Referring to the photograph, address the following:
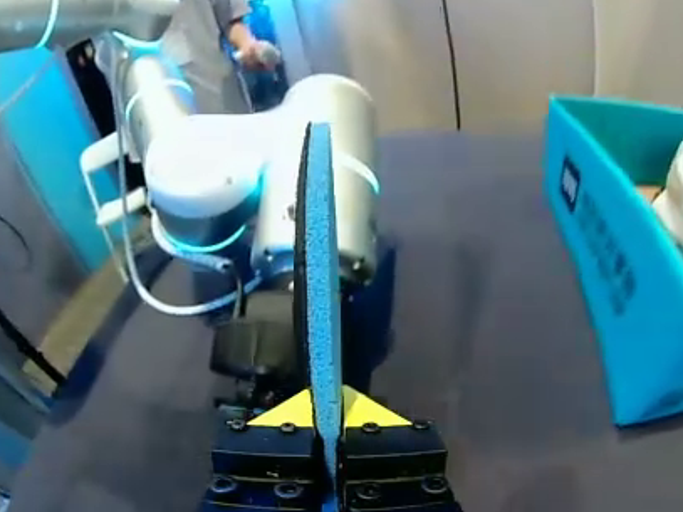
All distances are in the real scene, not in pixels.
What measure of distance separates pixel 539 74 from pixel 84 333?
2.686 metres

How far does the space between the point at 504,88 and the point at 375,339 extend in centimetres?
152.4

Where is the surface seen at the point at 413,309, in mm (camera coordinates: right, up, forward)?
(75, -55, 358)

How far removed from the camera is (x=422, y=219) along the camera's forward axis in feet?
1.537

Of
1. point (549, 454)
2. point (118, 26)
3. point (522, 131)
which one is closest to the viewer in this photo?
point (549, 454)

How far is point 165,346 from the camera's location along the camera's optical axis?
1.262 ft

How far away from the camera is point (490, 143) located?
1.965ft

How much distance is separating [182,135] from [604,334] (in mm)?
423

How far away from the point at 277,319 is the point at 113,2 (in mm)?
500

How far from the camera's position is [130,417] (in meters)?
0.311

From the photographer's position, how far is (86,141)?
76.14 inches

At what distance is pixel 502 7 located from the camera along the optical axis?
1116 mm

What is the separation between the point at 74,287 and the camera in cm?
192.4

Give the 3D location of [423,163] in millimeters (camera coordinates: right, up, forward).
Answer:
(143, 159, 587)

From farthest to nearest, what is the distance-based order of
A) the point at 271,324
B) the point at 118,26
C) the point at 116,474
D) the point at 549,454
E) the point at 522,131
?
the point at 522,131 > the point at 118,26 > the point at 116,474 > the point at 549,454 > the point at 271,324

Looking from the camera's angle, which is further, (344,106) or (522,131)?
(522,131)

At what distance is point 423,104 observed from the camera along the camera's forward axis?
1.636 m

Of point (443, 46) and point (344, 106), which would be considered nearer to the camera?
point (344, 106)

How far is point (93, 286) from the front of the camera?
1962mm

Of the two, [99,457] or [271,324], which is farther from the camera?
[99,457]

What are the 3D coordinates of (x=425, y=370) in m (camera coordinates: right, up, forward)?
(0.076, -0.103, 0.302)

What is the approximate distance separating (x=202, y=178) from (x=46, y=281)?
2.319 meters

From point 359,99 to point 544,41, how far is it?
55.75 inches
